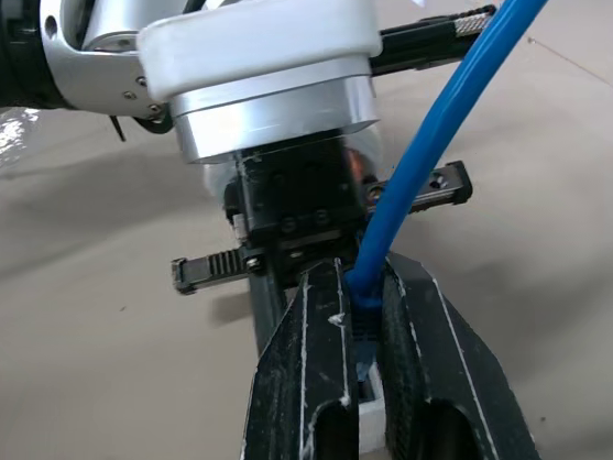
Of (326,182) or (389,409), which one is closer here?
(389,409)

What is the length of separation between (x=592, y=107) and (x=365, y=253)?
214 millimetres

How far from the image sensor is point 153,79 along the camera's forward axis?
3.67 inches

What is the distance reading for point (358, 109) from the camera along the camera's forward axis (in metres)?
0.096

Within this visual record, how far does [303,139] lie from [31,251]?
6.78 inches

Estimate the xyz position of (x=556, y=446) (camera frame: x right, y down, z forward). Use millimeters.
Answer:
(71, 61, 121)

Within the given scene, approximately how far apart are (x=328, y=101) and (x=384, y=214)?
0.034 meters

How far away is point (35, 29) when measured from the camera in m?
0.161

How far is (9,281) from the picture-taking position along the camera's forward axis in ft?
0.673

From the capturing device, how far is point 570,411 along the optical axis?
0.415 feet

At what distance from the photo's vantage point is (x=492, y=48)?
6.3cm

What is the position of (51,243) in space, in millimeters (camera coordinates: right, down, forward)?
(-128, 7, 219)

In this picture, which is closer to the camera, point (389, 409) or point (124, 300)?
point (389, 409)

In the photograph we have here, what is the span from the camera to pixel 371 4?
90 mm

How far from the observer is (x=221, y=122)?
95 mm

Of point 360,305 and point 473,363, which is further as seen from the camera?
point 360,305
